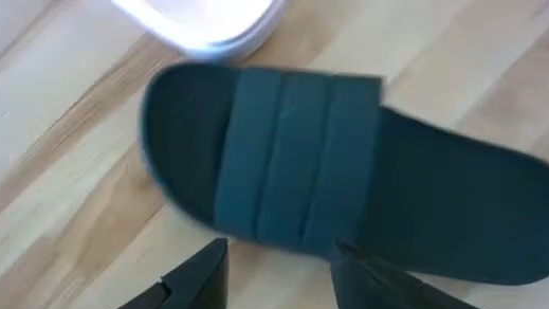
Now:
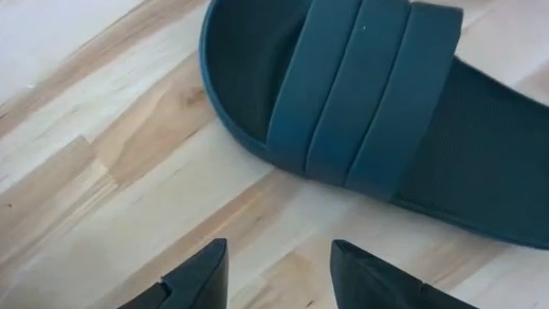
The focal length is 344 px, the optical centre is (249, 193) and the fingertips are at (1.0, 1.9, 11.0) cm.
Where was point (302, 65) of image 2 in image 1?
[236, 151]
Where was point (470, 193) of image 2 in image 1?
[426, 239]
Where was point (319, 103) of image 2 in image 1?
[261, 179]
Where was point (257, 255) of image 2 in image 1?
out of view
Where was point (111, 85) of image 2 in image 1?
[66, 180]
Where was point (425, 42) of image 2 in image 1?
[351, 113]
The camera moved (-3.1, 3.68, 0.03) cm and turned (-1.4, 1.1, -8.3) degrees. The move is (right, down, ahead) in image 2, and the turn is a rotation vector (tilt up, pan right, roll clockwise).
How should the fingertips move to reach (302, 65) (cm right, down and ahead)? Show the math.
In image 1: (236, 151)
Lens distortion: small
Corrected for the turn = (236, 151) rotated by (1.4, -1.1, 8.3) degrees = (236, 141)
Shift in y = 141 - 65 = 76 px
Pixels from centre = 141 - 193 = -52 px
Depth = (focal length * move down - pixels from centre * move ahead) / shift = (344 * 3.68 - (-52) * 0.03) / 76 = (1265.92 - (-1.56)) / 76 = 1267.48 / 76 = 16.7 cm
Right of the camera = (x - centre x) * depth / focal length = (302 - 249) * 16.7 / 344 = 2.6 cm
Down from the camera = (y - centre y) * depth / focal length = (65 - 193) * 16.7 / 344 = -6.2 cm
Offset = (right, down, depth) - fingertips = (2.6, -6.2, 16.7) - (1.0, 1.9, 11.0) = (1.6, -8.1, 5.7) cm
Is that point where the fingertips would close? no
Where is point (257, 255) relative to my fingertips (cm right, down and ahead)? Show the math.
In image 1: out of view, so can't triangulate
Depth: about 21.6 cm
Right of the camera = (x - centre x) * depth / focal length = (257 - 249) * 21.6 / 344 = 0.5 cm
Down from the camera = (y - centre y) * depth / focal length = (255 - 193) * 21.6 / 344 = 3.9 cm
Offset = (right, down, depth) - fingertips = (0.5, 3.9, 21.6) - (1.0, 1.9, 11.0) = (-0.5, 2.0, 10.6) cm
Is that point where the fingertips would close? no
